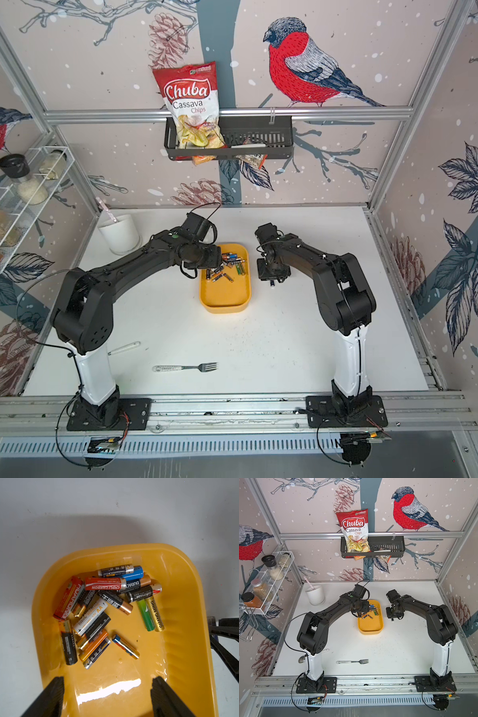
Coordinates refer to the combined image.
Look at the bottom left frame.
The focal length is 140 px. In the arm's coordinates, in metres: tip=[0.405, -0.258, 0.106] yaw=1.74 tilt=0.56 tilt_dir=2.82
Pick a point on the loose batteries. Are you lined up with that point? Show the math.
Loose batteries: pixel (96, 609)
Going straight down, the gripper lands at: (90, 648)
Gap right in the picture ≈ 0.006 m
Gap up in the picture ≈ 0.044 m
Picture right, in the arm's axes = (cos(yaw), sin(yaw)) = (cos(1.74), sin(1.74)) = (-0.168, 0.986)
Picture up, in the arm's axes = (-sin(yaw), cos(yaw)) = (-0.986, -0.168)
Move = gap right × picture right + gap up × picture up = 0.006 × (-0.168, 0.986) + 0.044 × (-0.986, -0.168) = (-0.044, -0.001) m
Target = tip + move = (0.405, -0.258) + (-0.044, -0.001) = (0.361, -0.259) m
Distance to move = √((-0.044)² + (-0.001)²) = 0.044 m
Lined up (within 0.02 m)? 0.044 ≥ 0.02, so no
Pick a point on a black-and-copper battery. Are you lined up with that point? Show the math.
Black-and-copper battery: pixel (136, 584)
Going straight down, the gripper lands at: (90, 648)
Gap right in the picture ≈ 0.056 m
Gap up in the picture ≈ 0.073 m
Picture right, in the arm's axes = (cos(yaw), sin(yaw)) = (cos(1.74), sin(1.74)) = (-0.168, 0.986)
Picture up, in the arm's axes = (-sin(yaw), cos(yaw)) = (-0.986, -0.168)
Move = gap right × picture right + gap up × picture up = 0.056 × (-0.168, 0.986) + 0.073 × (-0.986, -0.168) = (-0.081, 0.043) m
Target = tip + move = (0.405, -0.258) + (-0.081, 0.043) = (0.324, -0.215) m
Distance to move = √((-0.081)² + 0.043²) = 0.092 m
Lined up (within 0.02 m)? 0.092 ≥ 0.02, so no
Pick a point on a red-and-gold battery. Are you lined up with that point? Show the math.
Red-and-gold battery: pixel (69, 597)
Going straight down, the gripper lands at: (90, 648)
Gap right in the picture ≈ -0.025 m
Gap up in the picture ≈ 0.056 m
Picture right, in the arm's axes = (cos(yaw), sin(yaw)) = (cos(1.74), sin(1.74)) = (-0.168, 0.986)
Picture up, in the arm's axes = (-sin(yaw), cos(yaw)) = (-0.986, -0.168)
Move = gap right × picture right + gap up × picture up = -0.025 × (-0.168, 0.986) + 0.056 × (-0.986, -0.168) = (-0.051, -0.034) m
Target = tip + move = (0.405, -0.258) + (-0.051, -0.034) = (0.354, -0.292) m
Distance to move = √((-0.051)² + (-0.034)²) = 0.061 m
Lined up (within 0.02 m)? 0.061 ≥ 0.02, so no
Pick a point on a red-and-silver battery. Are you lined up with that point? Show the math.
Red-and-silver battery: pixel (105, 584)
Going straight down, the gripper lands at: (90, 648)
Gap right in the picture ≈ 0.013 m
Gap up in the picture ≈ 0.070 m
Picture right, in the arm's axes = (cos(yaw), sin(yaw)) = (cos(1.74), sin(1.74)) = (-0.168, 0.986)
Picture up, in the arm's axes = (-sin(yaw), cos(yaw)) = (-0.986, -0.168)
Move = gap right × picture right + gap up × picture up = 0.013 × (-0.168, 0.986) + 0.070 × (-0.986, -0.168) = (-0.071, 0.001) m
Target = tip + move = (0.405, -0.258) + (-0.071, 0.001) = (0.334, -0.257) m
Distance to move = √((-0.071)² + 0.001²) = 0.071 m
Lined up (within 0.02 m)? 0.071 ≥ 0.02, so no
